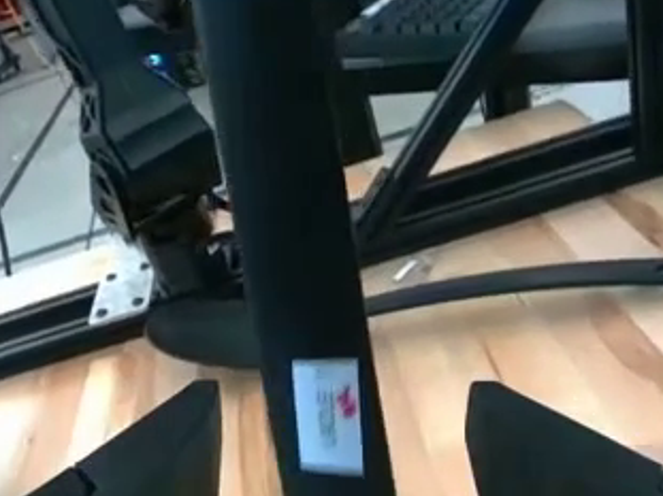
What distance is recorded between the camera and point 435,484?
0.336 m

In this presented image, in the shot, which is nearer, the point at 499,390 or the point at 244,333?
the point at 499,390

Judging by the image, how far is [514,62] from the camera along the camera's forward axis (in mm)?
668

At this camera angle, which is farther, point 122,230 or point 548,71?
point 548,71

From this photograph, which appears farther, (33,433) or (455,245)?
(455,245)

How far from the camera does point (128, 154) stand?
0.435 meters

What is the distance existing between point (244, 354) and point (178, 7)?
0.742 feet

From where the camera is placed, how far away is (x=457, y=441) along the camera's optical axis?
1.165ft

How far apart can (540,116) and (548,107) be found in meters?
0.017

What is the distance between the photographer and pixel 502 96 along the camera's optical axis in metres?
0.694

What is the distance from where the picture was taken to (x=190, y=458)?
8.0cm

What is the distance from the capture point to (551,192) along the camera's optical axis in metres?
0.511

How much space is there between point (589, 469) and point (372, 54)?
67.0 cm

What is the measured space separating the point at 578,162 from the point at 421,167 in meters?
0.141

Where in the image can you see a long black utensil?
[299, 220]

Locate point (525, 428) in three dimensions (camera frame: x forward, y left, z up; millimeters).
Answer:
(87, -24, -23)

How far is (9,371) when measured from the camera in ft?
1.690

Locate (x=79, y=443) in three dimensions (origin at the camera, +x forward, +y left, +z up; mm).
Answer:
(429, 163, -127)
